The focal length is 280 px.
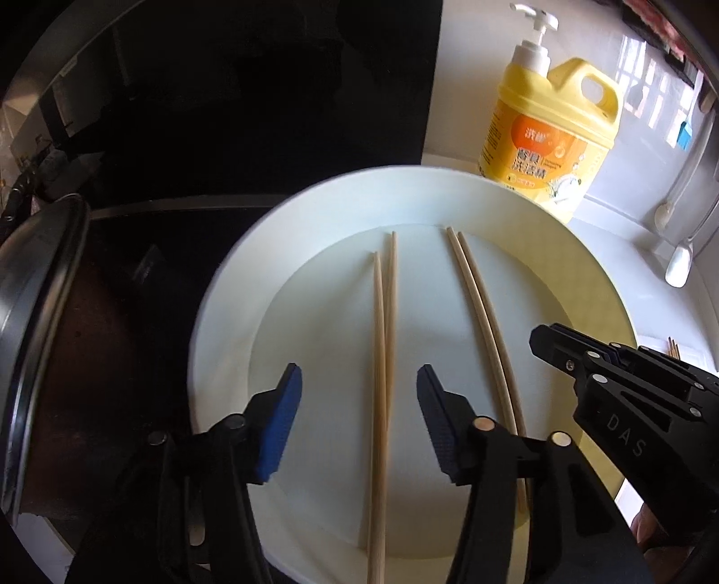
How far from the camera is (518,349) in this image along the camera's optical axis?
0.180m

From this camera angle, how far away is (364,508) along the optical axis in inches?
4.94

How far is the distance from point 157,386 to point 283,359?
8.5 cm

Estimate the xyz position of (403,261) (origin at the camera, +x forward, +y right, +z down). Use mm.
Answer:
(217, 35, -31)

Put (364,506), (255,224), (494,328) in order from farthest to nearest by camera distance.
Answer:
(494,328) > (255,224) > (364,506)

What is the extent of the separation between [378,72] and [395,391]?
241 mm

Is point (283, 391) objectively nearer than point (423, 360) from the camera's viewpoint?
Yes

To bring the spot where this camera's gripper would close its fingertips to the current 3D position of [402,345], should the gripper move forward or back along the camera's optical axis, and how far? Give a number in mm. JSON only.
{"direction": "forward", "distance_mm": 51}

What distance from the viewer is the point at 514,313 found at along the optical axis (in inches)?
7.69

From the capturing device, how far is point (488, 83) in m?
0.208

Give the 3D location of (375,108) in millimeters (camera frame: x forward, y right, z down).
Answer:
(195, 14, -165)

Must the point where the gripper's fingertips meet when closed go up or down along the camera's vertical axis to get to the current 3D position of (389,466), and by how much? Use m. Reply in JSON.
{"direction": "down", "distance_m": 0.063}

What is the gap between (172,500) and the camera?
44 millimetres

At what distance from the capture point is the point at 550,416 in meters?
0.152

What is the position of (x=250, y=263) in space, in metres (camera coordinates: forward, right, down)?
(0.163, -0.069, -0.023)

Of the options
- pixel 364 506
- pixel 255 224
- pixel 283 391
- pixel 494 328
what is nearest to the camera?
pixel 283 391

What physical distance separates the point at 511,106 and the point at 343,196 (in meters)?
0.171

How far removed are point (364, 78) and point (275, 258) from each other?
16.5cm

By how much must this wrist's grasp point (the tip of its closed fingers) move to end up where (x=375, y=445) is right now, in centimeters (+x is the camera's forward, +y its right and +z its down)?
(1.6, 1.0, 5.1)

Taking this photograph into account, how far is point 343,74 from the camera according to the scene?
17.0cm

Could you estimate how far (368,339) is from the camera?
0.599ft

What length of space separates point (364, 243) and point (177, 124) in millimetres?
249

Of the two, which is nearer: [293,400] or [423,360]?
[293,400]

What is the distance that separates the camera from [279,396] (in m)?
0.090

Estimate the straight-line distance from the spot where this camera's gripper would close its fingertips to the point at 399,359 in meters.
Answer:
0.053

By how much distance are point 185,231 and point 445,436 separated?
0.336m

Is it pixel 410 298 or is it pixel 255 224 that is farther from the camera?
pixel 410 298
